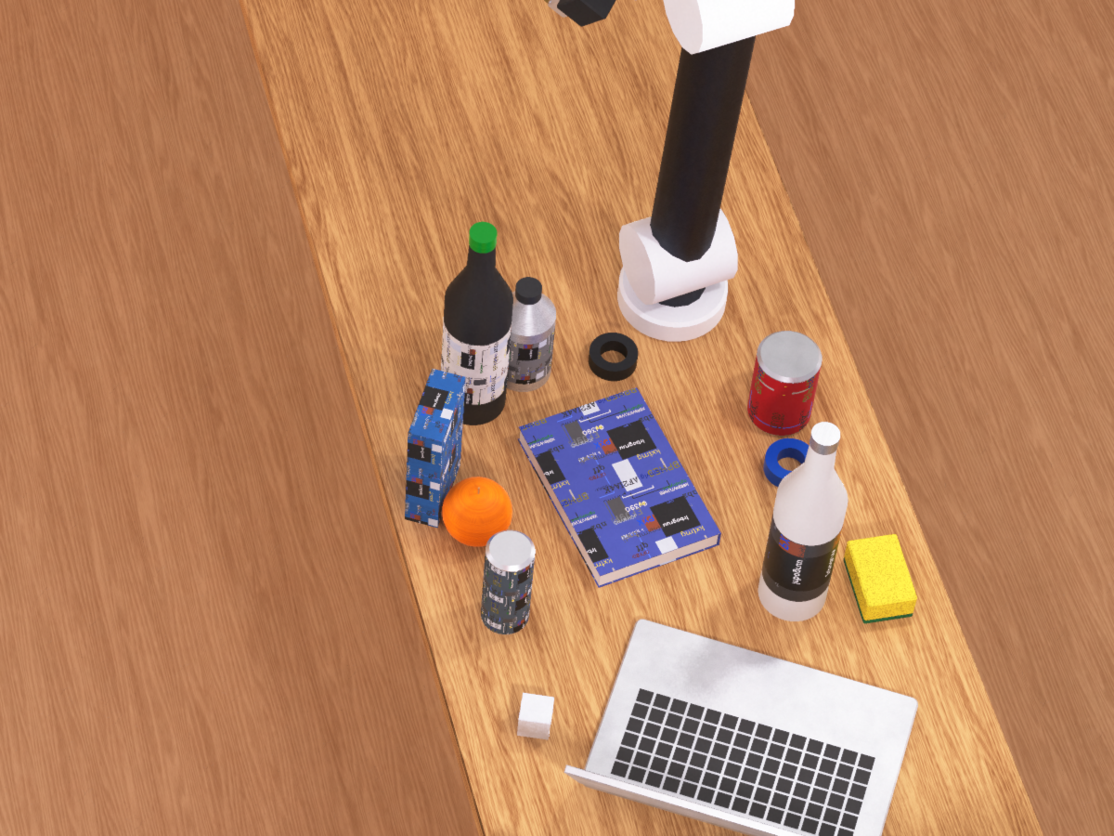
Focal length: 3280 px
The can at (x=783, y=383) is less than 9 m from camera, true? yep
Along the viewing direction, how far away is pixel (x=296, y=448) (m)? I'd estimate 4.59 m.
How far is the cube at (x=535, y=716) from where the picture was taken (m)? It's about 3.48 m away.
